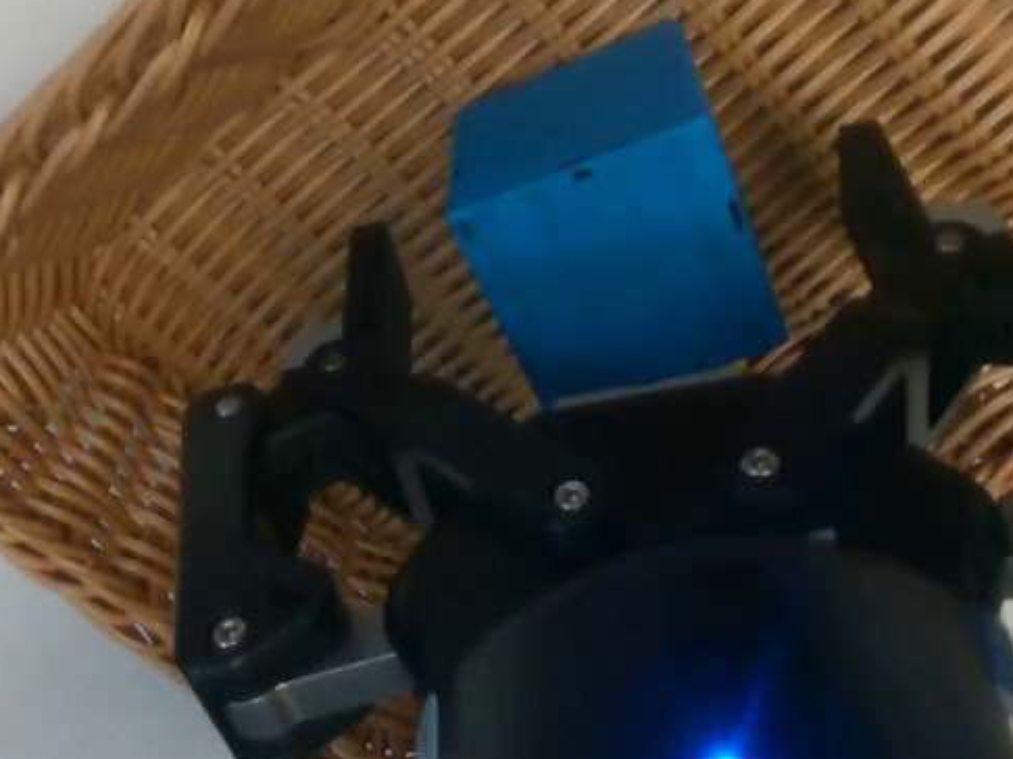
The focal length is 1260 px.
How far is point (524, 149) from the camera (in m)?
0.232
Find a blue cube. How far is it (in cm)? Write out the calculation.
Pixel: (611, 224)
Opposite edges: (473, 275), (737, 182)
Size in pixels = √((737 - 473)² + (275 - 182)²) = 280 px
True size ≈ 4.9 cm
Distance from the camera = focal length × true size / size in pixels = 1260 × 4.9 / 280 = 22.1 cm
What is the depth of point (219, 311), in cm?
30.0
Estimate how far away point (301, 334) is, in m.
0.301
